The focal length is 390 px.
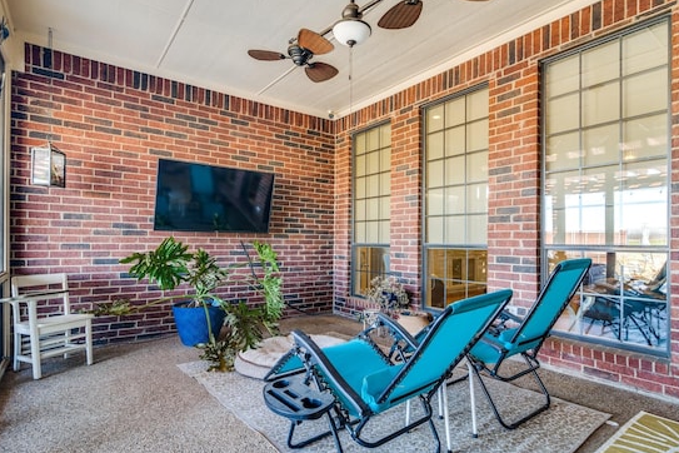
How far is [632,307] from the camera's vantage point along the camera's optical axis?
2.83 metres

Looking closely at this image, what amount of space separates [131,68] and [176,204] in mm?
1504

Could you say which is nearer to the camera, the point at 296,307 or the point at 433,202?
the point at 433,202

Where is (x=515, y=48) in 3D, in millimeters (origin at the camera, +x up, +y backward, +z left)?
(1590, -3498, -1582)

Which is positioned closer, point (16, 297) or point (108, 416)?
point (108, 416)

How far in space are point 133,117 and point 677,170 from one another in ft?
16.0

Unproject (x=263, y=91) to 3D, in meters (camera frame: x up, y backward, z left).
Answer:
(1.66, -4.91, 0.94)

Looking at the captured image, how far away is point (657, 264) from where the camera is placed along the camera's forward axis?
8.87 ft

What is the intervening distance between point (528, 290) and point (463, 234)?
91cm

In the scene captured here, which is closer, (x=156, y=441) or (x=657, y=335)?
(x=156, y=441)

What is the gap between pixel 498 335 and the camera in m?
2.53

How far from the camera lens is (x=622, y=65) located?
294 centimetres

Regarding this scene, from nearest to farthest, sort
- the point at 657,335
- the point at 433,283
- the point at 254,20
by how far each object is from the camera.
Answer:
the point at 657,335 < the point at 254,20 < the point at 433,283

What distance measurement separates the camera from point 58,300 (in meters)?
3.81

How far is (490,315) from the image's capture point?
75.4 inches

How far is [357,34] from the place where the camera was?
8.04ft

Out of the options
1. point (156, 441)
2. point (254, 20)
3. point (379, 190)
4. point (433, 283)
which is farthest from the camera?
point (379, 190)

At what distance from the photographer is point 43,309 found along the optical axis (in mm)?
3756

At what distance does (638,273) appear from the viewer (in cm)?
281

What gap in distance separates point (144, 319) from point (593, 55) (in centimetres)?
494

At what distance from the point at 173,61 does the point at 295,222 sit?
7.74 feet

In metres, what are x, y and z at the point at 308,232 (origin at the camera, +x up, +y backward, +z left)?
(-0.09, -5.52, 0.44)

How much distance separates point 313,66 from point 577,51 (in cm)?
215
